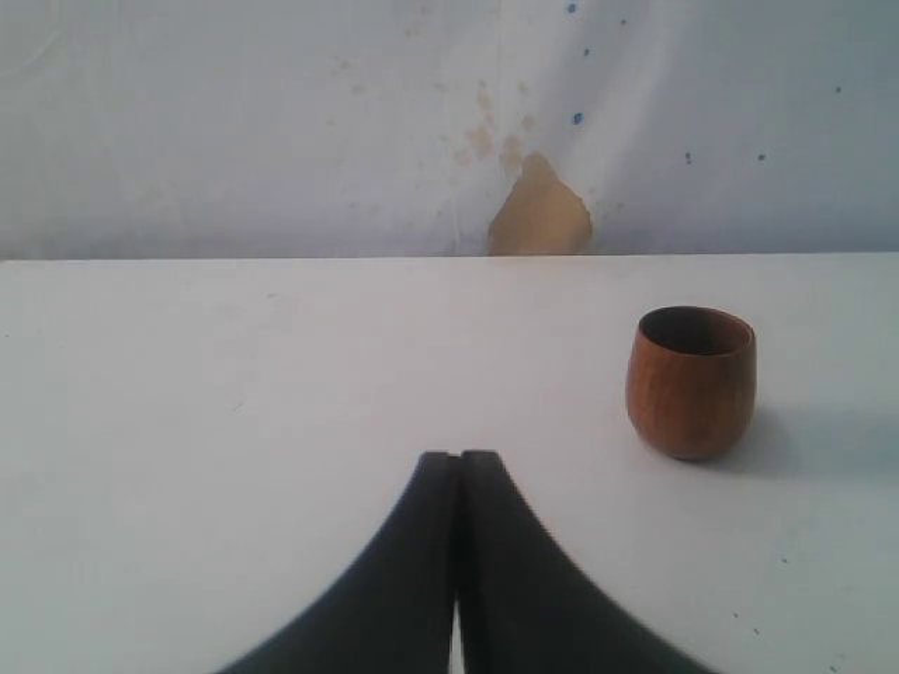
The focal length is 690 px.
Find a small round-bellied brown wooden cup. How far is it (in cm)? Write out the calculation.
Location: (691, 371)
Edges: (691, 306), (691, 459)
Span in pixels = 459 - 306 = 153 px
True span ~ 9.2 cm
Distance from the camera = focal length * true span / span in pixels = 690 * 9.2 / 153 = 41.5 cm
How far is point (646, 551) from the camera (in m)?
0.362
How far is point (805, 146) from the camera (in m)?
0.635
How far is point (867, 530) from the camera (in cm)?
36.7
